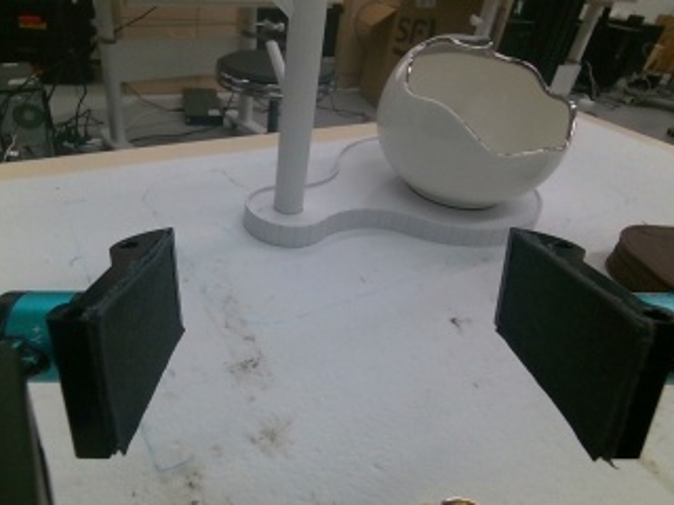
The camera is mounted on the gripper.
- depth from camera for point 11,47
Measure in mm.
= 2059
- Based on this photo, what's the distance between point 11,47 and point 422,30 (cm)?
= 204.5
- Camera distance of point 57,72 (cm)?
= 217.9
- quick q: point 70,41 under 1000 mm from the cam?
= no
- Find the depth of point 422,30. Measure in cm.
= 242.7
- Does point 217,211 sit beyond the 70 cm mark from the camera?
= no
